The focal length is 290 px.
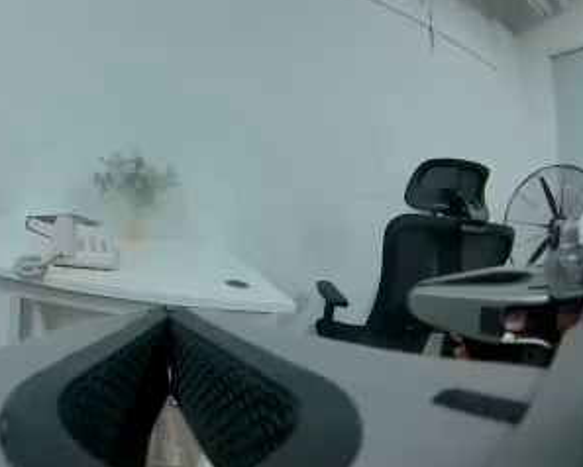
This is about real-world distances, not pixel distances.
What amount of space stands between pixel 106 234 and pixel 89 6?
3.335ft

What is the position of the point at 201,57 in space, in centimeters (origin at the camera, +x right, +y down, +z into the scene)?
(-33.6, -73.9, 107.5)

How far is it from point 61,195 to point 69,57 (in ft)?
1.94

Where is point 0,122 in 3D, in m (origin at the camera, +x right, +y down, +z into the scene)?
(-1.108, -0.396, 0.723)

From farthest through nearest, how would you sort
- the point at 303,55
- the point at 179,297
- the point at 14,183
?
the point at 303,55 > the point at 14,183 > the point at 179,297

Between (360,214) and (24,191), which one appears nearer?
(24,191)

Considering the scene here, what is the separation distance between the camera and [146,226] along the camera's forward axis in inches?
42.94

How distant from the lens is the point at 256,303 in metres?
0.72

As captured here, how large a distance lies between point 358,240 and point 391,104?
0.73 meters

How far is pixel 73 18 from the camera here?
2.547ft

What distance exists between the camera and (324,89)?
1.38 meters

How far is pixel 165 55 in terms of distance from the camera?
1.00 m

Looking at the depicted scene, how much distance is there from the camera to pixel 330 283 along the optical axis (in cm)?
146.0

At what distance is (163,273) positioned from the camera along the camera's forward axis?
28.68 inches

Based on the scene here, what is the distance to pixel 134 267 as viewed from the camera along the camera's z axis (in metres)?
0.70

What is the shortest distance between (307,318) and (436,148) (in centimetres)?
119.8

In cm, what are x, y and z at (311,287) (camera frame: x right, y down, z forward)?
(9.5, 25.3, 150.0)

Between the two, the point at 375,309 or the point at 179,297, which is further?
the point at 375,309

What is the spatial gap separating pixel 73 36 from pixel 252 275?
1179mm

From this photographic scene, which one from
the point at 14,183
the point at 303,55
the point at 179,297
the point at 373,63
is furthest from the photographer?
the point at 373,63

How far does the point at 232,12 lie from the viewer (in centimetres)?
110.8

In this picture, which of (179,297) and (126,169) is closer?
(179,297)

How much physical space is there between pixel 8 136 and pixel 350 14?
1.80 meters
